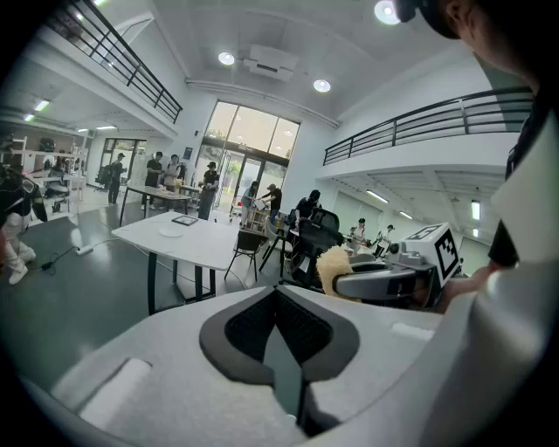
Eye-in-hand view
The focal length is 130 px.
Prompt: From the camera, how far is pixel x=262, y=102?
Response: About 420.3 centimeters

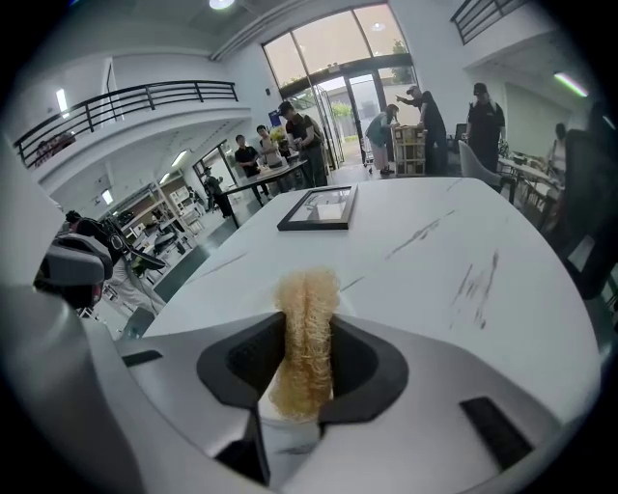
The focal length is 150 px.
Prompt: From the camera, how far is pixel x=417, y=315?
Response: About 11.3 centimeters

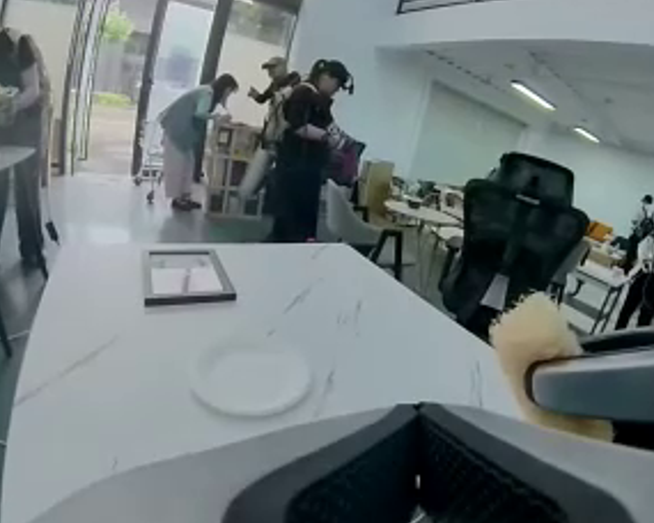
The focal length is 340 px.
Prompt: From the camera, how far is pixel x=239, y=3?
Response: About 382.7 centimeters

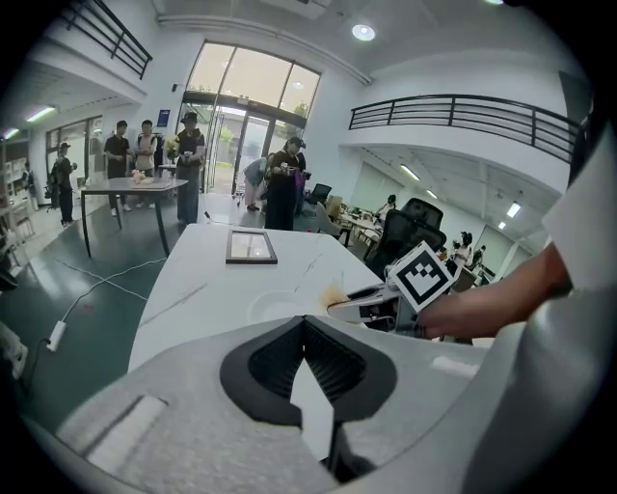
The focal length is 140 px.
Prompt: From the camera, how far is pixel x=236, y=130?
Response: About 317.0 centimeters

